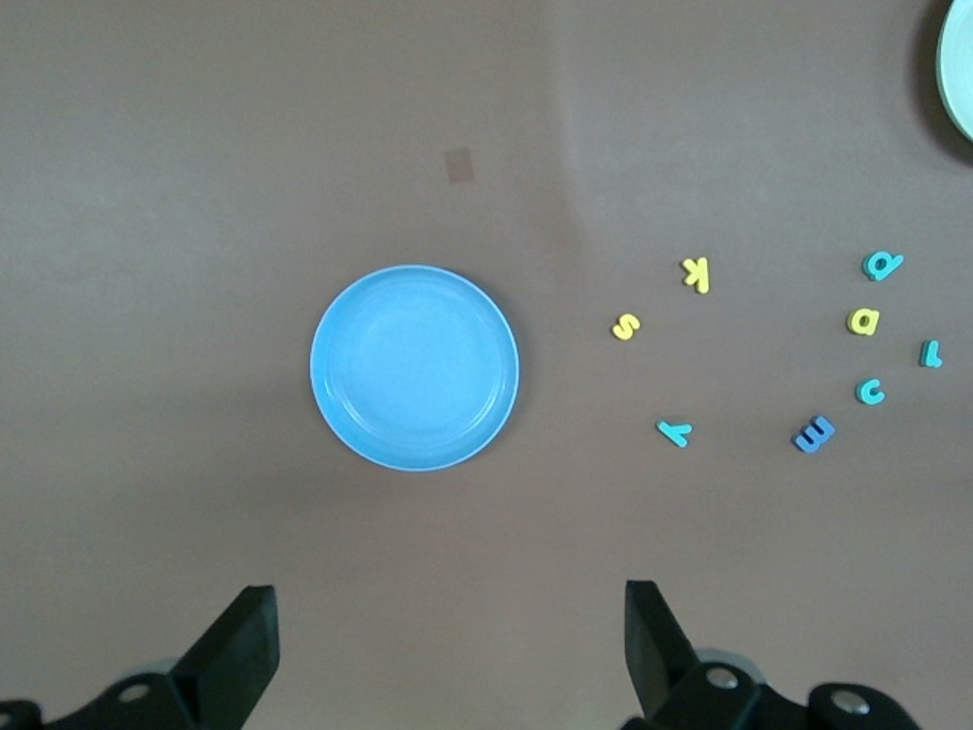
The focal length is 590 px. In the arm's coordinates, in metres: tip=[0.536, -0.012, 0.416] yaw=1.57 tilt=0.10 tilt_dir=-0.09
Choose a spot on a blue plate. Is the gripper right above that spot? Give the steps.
Blue plate: pixel (414, 367)
Where the gripper would land: (484, 357)
Error right in the picture: about -0.069 m
Error up in the picture: about -0.009 m
Picture right, in the arm's axes = (cos(yaw), sin(yaw)) = (cos(1.57), sin(1.57)) = (0.001, 1.000)
Picture up, in the arm's axes = (-sin(yaw), cos(yaw)) = (-1.000, 0.001)
Move = error right * picture right + error up * picture up = -0.069 * (0.001, 1.000) + (-0.009) * (-1.000, 0.001) = (0.009, -0.069) m
Target = tip + move = (0.536, -0.012) + (0.009, -0.069) = (0.545, -0.081) m
Length of the move = sqrt(0.009^2 + (-0.069)^2) = 0.070 m
Lined up (within 0.02 m)? 0.070 >= 0.02, so no
